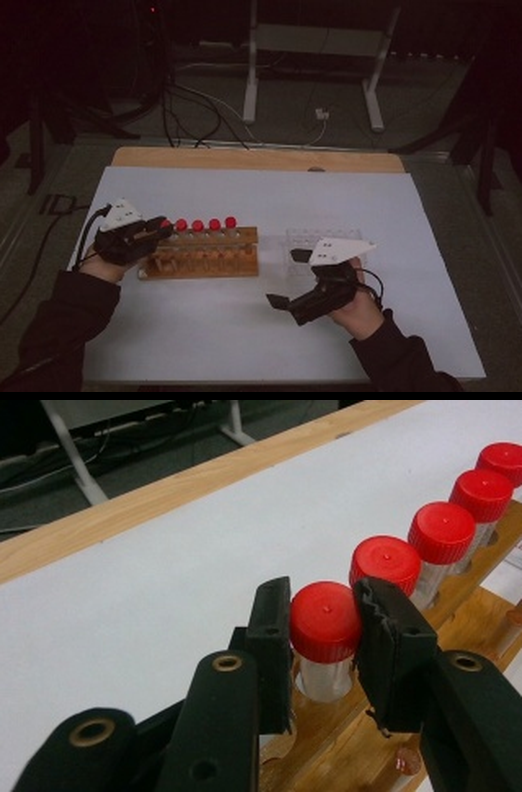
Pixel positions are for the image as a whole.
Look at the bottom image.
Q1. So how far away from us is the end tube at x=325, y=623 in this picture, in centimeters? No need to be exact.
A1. Approximately 9 cm

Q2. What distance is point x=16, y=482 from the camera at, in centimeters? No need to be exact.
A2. Approximately 166 cm

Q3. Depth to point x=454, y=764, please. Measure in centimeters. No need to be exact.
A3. Approximately 6 cm

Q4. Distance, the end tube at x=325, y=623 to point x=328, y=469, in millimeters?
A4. Approximately 349 mm

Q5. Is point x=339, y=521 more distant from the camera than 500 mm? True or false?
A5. False

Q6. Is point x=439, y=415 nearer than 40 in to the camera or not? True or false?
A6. True

